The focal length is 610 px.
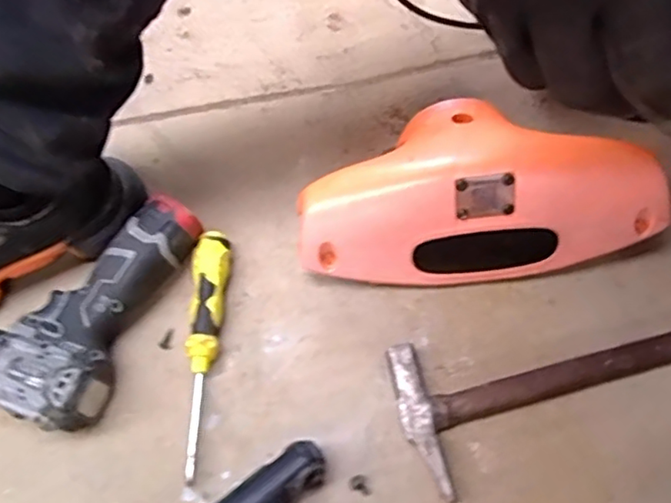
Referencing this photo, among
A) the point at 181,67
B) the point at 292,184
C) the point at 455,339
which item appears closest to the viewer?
the point at 455,339

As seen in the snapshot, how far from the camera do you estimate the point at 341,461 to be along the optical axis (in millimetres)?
480

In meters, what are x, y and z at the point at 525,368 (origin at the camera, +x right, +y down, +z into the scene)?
(0.156, 0.096, 0.497)

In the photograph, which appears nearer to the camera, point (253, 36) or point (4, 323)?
point (4, 323)

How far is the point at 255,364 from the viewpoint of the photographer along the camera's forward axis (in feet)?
1.691

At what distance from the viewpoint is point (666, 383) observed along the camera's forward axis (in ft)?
1.597

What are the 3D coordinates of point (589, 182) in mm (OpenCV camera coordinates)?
(197, -53, 467)

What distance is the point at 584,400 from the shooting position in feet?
1.586

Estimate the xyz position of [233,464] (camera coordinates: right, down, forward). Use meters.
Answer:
(-0.080, 0.167, 0.485)

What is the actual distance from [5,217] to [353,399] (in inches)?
11.96

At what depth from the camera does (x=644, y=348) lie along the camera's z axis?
1.593 ft

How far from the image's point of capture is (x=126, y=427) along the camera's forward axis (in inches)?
19.72

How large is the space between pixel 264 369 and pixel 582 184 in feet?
0.971

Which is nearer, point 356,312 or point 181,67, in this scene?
point 356,312

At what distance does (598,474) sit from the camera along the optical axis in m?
0.460

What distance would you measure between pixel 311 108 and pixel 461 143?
18.7 centimetres

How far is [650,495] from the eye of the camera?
45.5cm

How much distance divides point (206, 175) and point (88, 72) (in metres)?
0.204

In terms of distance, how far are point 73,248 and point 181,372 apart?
0.142 meters

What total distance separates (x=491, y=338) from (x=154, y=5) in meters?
0.355

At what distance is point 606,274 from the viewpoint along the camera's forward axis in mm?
532

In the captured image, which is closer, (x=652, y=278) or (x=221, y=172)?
(x=652, y=278)

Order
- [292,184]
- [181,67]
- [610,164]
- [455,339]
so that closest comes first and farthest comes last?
[610,164]
[455,339]
[292,184]
[181,67]
